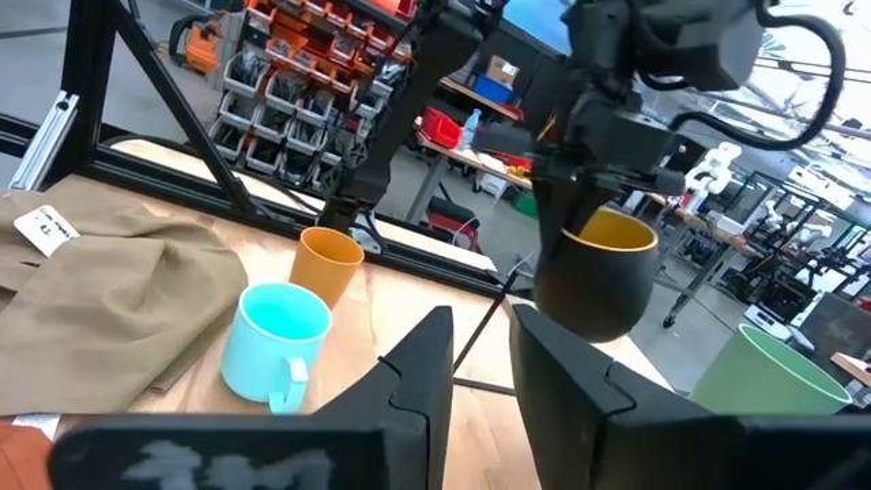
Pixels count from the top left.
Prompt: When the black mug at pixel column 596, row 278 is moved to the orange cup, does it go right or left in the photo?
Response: left

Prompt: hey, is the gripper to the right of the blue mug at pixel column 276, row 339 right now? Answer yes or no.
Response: yes

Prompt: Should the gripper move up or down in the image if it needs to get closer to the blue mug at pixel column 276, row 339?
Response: down

